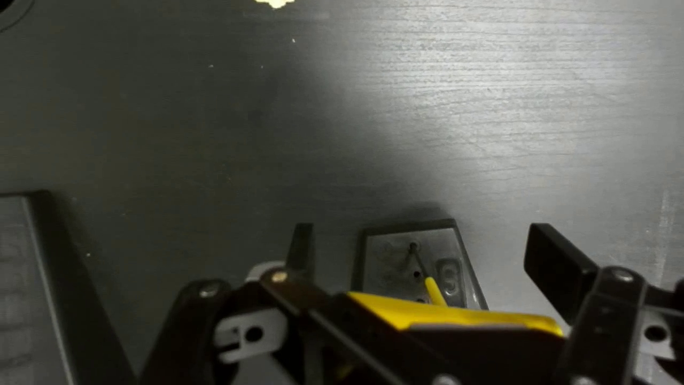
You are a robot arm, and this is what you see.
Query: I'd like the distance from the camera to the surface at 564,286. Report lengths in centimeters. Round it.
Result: 13 cm.
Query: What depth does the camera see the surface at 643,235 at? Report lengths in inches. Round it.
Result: 9 in.
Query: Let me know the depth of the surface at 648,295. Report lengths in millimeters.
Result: 110 mm.
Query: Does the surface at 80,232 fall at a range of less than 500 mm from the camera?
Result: Yes.
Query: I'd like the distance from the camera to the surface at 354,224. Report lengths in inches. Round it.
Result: 9 in.
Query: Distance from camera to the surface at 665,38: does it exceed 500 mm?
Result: No.
